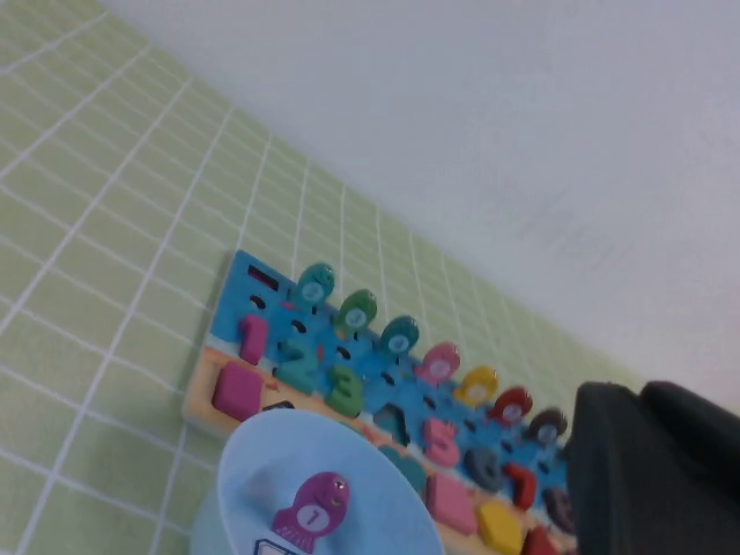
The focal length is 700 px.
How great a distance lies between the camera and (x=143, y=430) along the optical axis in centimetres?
37.2

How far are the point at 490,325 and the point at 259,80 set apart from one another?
37.9 cm

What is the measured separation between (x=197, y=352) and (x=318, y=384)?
0.275 feet

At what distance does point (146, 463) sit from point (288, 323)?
0.569 ft

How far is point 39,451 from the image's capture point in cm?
32.7

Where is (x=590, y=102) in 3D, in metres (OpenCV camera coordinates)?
(0.240, -0.201, 0.779)

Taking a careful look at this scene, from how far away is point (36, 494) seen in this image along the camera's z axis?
0.31 metres

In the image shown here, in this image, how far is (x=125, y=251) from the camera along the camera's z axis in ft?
1.57

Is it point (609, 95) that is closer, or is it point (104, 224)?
point (104, 224)

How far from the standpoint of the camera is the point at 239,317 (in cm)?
47.7

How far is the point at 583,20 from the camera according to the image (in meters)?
0.73

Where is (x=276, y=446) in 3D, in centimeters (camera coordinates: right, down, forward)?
(-4.9, 8.4, 36.5)

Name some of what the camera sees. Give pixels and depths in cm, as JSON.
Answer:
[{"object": "trapezoid", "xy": [451, 503], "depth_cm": 45.2}]

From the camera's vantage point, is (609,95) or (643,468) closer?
(643,468)

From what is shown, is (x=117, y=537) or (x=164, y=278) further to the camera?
(x=164, y=278)

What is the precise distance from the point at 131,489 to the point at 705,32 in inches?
27.95

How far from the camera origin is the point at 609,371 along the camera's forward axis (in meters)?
0.95

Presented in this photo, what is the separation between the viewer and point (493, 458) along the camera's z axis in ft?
1.74
